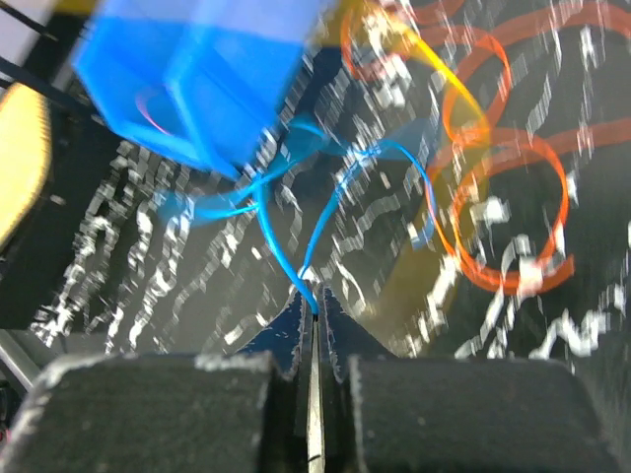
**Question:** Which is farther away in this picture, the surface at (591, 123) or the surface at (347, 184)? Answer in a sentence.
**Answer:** Comparing the surface at (347, 184) and the surface at (591, 123), the more distant object is the surface at (347, 184).

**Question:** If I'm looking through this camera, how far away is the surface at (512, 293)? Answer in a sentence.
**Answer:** Measured from the camera, the surface at (512, 293) is 239 mm away.

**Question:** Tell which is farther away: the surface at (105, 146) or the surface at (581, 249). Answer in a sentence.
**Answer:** Of the surface at (105, 146) and the surface at (581, 249), the more remote from the camera is the surface at (105, 146).

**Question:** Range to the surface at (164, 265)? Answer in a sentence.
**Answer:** Seen from the camera, the surface at (164, 265) lies at a depth of 384 mm.

